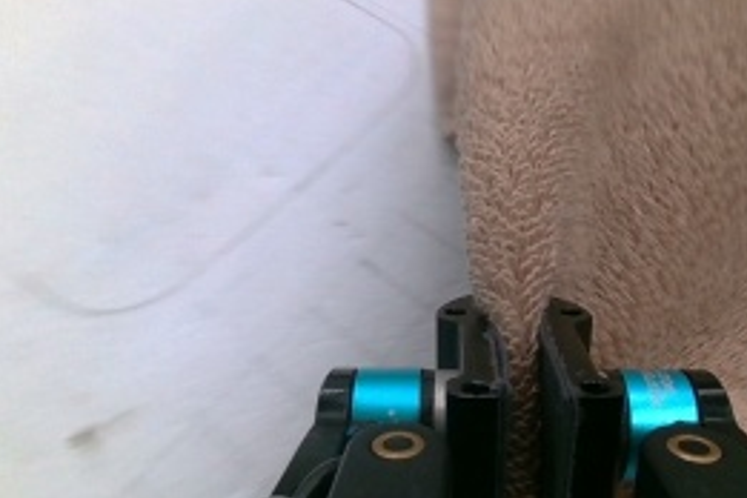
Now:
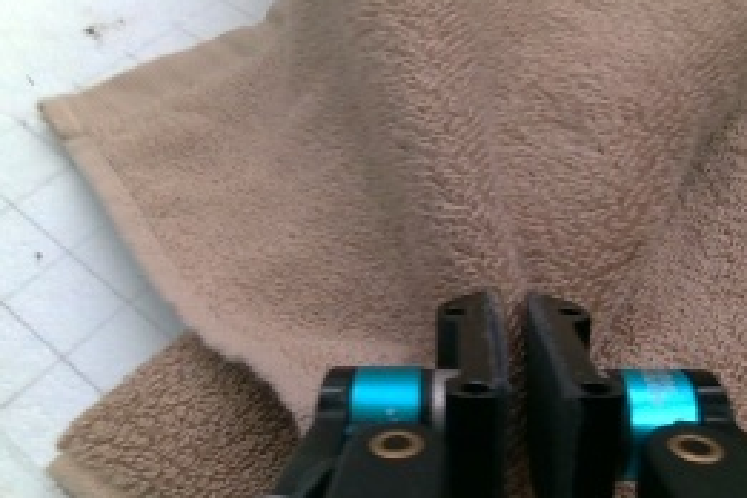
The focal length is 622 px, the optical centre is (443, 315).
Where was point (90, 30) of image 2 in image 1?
[83, 430]
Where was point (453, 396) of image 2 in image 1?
on the gripper
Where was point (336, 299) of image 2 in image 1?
out of view
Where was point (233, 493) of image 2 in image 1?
out of view
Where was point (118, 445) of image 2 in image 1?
out of view
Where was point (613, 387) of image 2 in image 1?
on the gripper
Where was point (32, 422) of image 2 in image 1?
out of view
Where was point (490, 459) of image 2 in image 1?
on the gripper
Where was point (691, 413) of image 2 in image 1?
on the gripper
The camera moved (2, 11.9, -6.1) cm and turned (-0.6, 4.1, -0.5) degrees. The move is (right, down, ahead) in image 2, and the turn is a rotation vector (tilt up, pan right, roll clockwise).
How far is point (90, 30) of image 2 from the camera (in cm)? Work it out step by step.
Same point in image 1: (83, 430)
Lens distortion: small
With the camera's turn undone = (83, 430) rotated by (0.6, -4.1, 0.5) degrees = (21, 425)
Disparity in y = 425 - 30 = 395 px
Pixels from centre = 425 - 315 = 110 px
Depth = (focal length * move down - pixels from centre * move ahead) / disparity = (622 * 11.9 - 110 * (-6.1)) / 395 = (7401.8 - (-671)) / 395 = 8072.8 / 395 = 20.4 cm
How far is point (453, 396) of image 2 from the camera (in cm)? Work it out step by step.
Same point in image 1: it moves with the camera, so can't triangulate
Estimated depth: about 7.9 cm
